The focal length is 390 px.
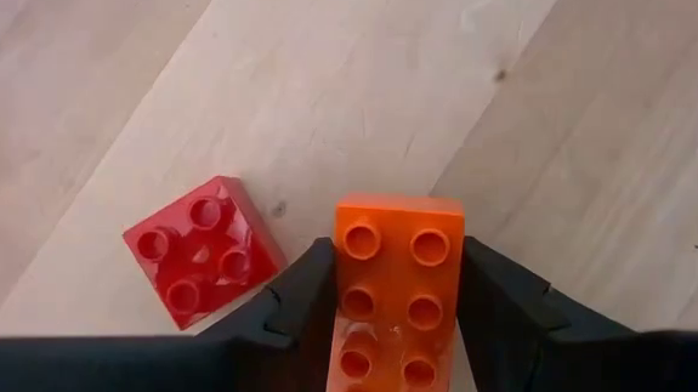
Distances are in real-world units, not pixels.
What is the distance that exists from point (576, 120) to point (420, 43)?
5.8cm

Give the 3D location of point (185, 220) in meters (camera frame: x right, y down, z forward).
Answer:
(-0.044, 0.007, 0.106)

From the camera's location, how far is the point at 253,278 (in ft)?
0.354

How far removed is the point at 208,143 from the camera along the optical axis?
126 millimetres

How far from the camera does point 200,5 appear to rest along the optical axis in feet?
0.415

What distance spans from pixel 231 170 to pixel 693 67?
6.29 inches

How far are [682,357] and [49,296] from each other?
155 millimetres

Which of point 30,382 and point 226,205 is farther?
point 226,205

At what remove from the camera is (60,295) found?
124mm

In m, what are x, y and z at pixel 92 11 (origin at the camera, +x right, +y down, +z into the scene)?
(-0.082, -0.059, 0.125)

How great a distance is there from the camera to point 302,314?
6.7 centimetres

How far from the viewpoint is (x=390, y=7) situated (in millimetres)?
129

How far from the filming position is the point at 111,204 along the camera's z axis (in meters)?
0.125

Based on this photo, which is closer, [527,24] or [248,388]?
[248,388]

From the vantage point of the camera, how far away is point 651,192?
13.1 centimetres

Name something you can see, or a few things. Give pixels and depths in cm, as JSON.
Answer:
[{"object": "small red square block", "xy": [203, 250], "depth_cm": 10.6}, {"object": "orange two-by-four block", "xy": [398, 289], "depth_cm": 9.6}]

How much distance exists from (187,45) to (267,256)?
74mm
